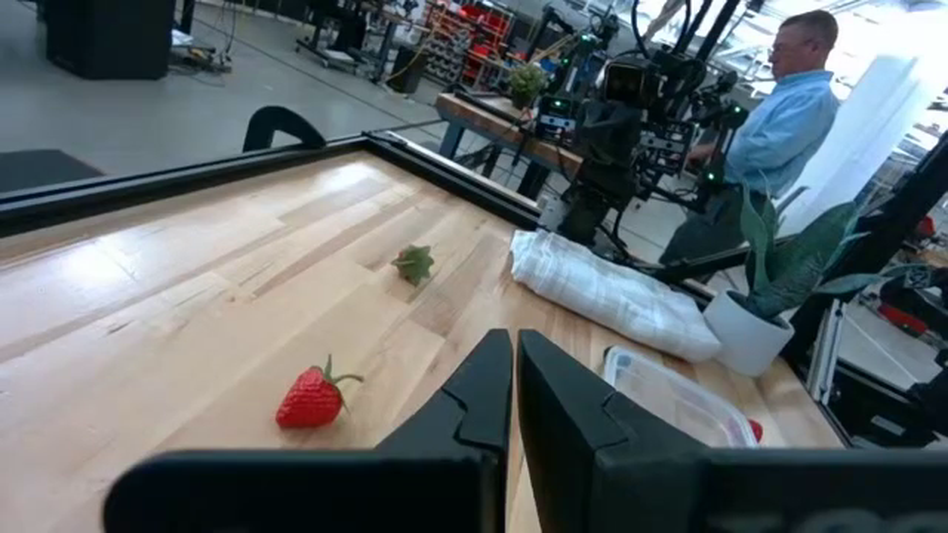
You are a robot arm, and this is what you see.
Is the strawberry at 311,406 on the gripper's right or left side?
left

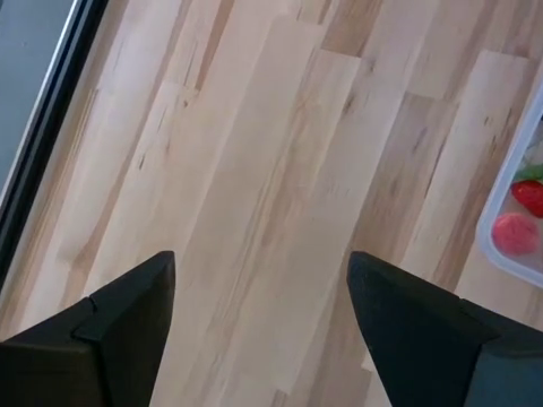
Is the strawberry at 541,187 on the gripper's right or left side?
right

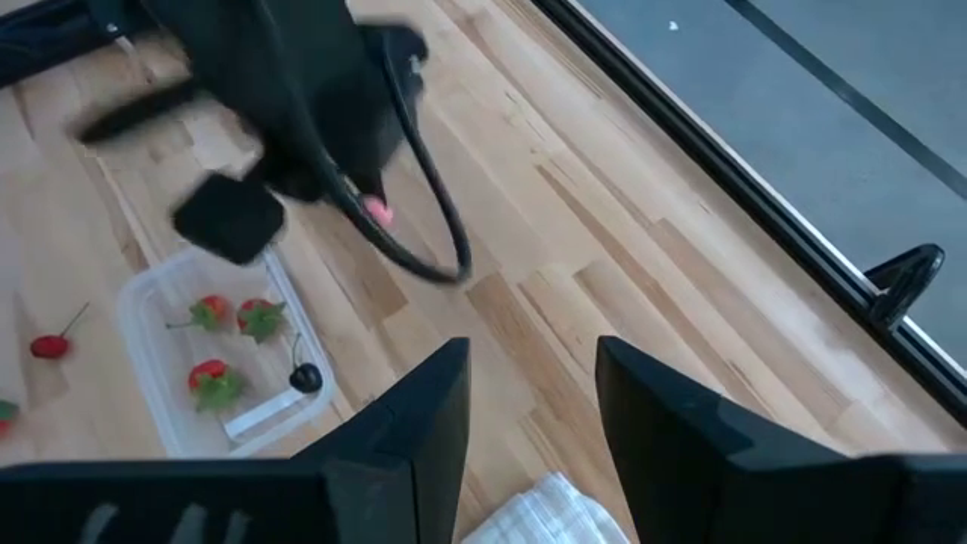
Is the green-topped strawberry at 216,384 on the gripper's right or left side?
left

